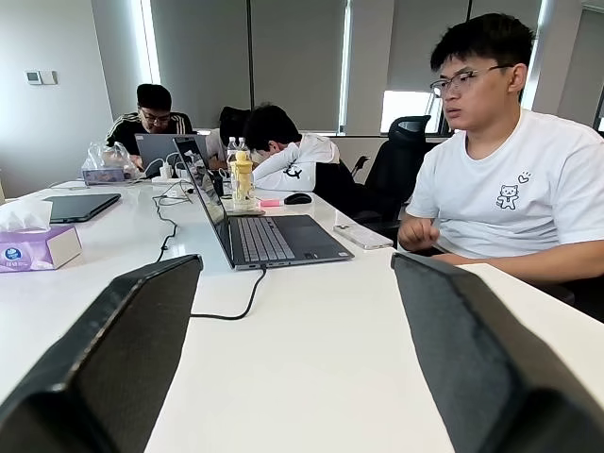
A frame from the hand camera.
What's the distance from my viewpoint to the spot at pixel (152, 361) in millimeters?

The distance from the camera to the spot at pixel (152, 361) is 70 mm.

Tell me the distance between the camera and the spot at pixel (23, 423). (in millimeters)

Judging by eye, the spot at pixel (23, 423) is 44 mm from the camera.

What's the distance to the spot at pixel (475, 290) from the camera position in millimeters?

The estimated depth of the spot at pixel (475, 290) from the camera is 65 mm.

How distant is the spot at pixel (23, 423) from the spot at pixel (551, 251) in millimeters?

The straight-line distance between the spot at pixel (551, 251) and the spot at pixel (23, 423) is 906 mm.

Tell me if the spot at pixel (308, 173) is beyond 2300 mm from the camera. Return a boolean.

false

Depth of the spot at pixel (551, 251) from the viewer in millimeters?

The spot at pixel (551, 251) sits 681 mm from the camera.

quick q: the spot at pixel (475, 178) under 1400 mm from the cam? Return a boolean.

true

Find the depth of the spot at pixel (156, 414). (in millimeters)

In this image, the depth of the spot at pixel (156, 414) is roughly 72 mm.

